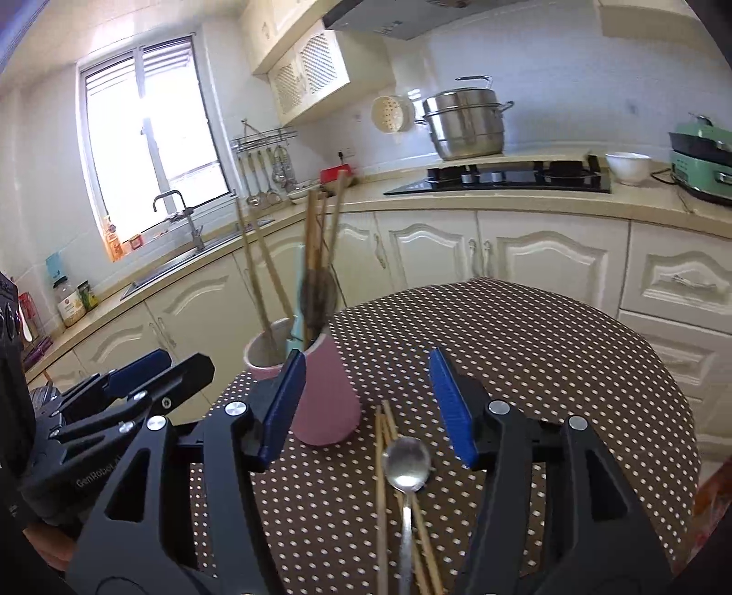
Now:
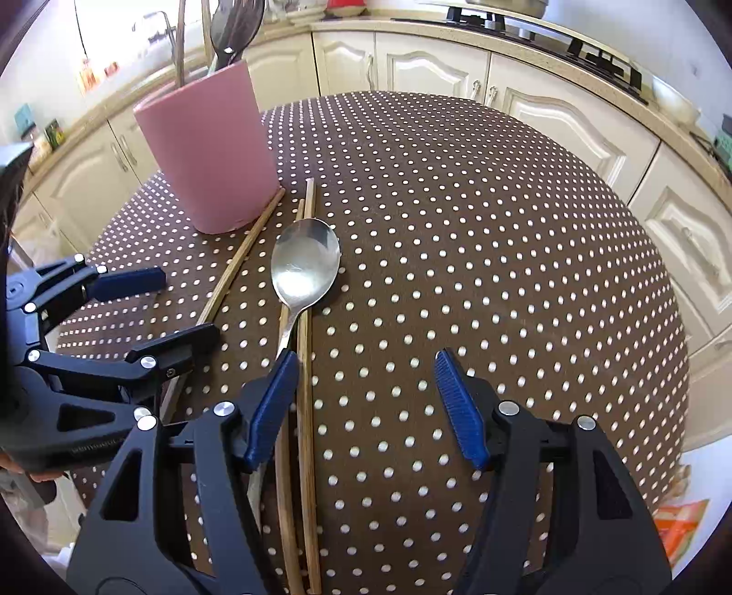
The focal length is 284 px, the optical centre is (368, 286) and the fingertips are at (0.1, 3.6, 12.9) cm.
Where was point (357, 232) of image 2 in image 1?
[429, 431]
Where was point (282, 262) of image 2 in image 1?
[393, 469]
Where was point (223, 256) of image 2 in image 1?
[336, 462]
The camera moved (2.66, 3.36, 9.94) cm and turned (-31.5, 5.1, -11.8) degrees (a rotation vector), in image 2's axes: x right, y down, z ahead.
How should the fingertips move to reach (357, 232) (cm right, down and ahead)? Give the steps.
Same point in image 1: (429, 431)
Lens distortion: too large to triangulate
Depth: about 17.8 cm
Right of the camera = (x - centre x) * depth / focal length = (357 - 368) * 17.8 / 284 = -0.7 cm
Down from the camera = (y - centre y) * depth / focal length = (232 - 286) * 17.8 / 284 = -3.4 cm
From the fingertips = (right, down, depth) - fingertips = (-0.7, -3.4, 17.8) - (0.1, 3.6, 12.9) = (-0.8, -7.0, 4.9) cm
Would closing now pinch that exact spot? no
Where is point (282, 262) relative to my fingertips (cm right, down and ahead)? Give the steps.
Same point in image 1: (393, 469)
Lens distortion: significant, but it mostly cancels in the depth
With the camera's turn undone = (393, 469) rotated by (31.5, -5.1, 11.8) degrees = (348, 292)
Parallax in x = 348 - 282 = 66 px
Pixels from centre = 348 - 368 = -20 px
Depth = (focal length * move right - pixels from centre * move ahead) / parallax = (284 * 2.66 - (-20) * 9.94) / 66 = (755.44 - (-198.8)) / 66 = 954.24 / 66 = 14.5 cm
Right of the camera: about -4.6 cm
Down from the camera: about -1.2 cm
From the fingertips = (right, down, depth) - fingertips = (-4.6, -1.2, 14.5) - (0.1, 3.6, 12.9) = (-4.7, -4.8, 1.6) cm
Would closing now pinch that exact spot? no
